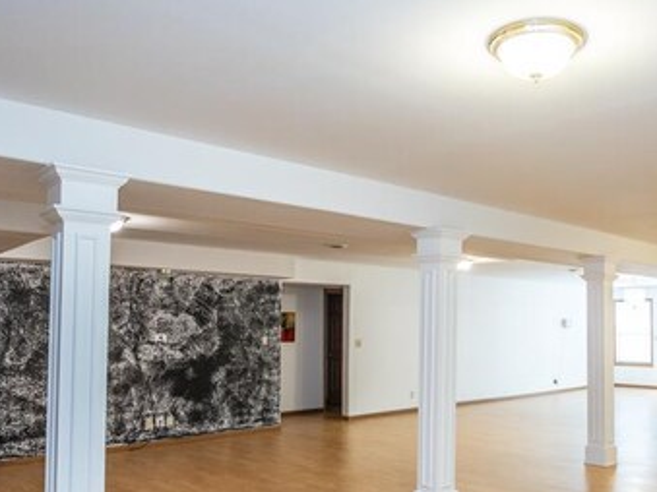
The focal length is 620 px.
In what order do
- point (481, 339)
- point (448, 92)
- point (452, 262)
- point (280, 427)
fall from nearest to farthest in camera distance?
point (448, 92) < point (452, 262) < point (280, 427) < point (481, 339)

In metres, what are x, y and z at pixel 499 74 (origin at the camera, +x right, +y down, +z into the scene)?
(0.68, -0.67, 2.44)

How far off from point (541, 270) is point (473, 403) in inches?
115

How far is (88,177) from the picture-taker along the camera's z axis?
3.24 m

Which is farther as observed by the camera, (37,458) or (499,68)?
(37,458)

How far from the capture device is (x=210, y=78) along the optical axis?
2.70m

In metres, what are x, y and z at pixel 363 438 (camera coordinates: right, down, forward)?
(0.46, 2.47, 7.84)

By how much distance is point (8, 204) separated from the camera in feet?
17.5

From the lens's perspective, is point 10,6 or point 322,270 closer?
point 10,6

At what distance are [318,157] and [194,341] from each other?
204 inches

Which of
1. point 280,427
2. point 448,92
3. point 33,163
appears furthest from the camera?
point 280,427

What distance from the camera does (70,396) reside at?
308 cm

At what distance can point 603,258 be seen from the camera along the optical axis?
6138mm

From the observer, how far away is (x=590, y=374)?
6305 millimetres

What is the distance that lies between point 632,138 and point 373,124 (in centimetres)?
134

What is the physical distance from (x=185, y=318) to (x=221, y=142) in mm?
5138

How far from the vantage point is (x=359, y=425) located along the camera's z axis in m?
8.90

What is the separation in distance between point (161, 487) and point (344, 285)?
14.6 feet

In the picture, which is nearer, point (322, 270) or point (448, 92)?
point (448, 92)

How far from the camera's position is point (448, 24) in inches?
81.7

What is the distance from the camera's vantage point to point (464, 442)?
7408mm

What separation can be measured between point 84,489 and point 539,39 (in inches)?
109

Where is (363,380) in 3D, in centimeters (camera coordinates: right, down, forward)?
(56, 210, 958)
